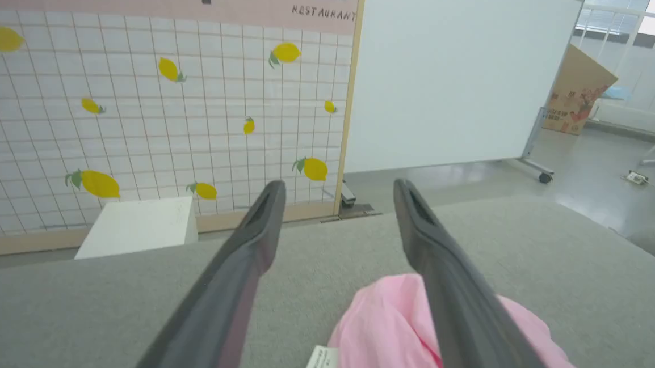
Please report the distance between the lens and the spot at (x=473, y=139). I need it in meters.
1.312 meters

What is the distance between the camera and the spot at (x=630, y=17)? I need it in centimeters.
224.1 centimeters

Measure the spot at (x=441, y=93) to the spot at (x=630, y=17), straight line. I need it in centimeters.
279.4 centimeters

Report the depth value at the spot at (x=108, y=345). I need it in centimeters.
23.4 centimeters

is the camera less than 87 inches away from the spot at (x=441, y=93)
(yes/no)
Yes

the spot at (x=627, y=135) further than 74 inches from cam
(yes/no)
Yes

